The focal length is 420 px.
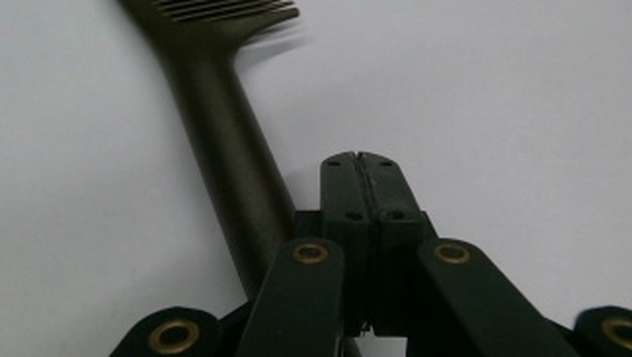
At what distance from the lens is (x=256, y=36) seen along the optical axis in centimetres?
13.7

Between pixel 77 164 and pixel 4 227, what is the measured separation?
2.2 centimetres

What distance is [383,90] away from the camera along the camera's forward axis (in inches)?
5.47

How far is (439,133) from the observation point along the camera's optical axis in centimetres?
13.6

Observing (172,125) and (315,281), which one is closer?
(315,281)

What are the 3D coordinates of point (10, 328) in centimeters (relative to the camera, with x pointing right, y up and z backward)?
(-6.9, -3.4, -9.6)

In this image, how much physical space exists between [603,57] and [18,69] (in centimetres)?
20.1

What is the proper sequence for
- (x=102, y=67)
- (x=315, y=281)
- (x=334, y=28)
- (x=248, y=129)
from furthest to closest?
(x=334, y=28)
(x=102, y=67)
(x=248, y=129)
(x=315, y=281)

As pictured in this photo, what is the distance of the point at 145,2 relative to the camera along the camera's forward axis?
4.95 inches

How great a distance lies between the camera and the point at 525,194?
0.13 meters

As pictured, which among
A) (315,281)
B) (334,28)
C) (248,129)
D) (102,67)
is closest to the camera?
(315,281)

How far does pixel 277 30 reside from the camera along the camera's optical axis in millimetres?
141

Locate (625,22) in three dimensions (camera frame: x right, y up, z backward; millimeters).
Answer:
(128, 65, -172)

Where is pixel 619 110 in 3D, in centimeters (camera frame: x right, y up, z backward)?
(11.2, 2.5, -15.3)

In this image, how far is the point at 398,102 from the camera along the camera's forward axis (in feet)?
0.45

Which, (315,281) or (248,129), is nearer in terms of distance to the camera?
(315,281)

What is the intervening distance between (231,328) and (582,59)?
0.17 meters

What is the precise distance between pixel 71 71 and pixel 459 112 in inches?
4.74

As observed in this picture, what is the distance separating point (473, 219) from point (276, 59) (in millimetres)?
79

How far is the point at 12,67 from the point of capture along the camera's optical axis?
0.12 metres

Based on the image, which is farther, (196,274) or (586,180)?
(586,180)

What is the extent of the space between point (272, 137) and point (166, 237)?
0.04 metres

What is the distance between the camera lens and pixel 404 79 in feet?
0.47
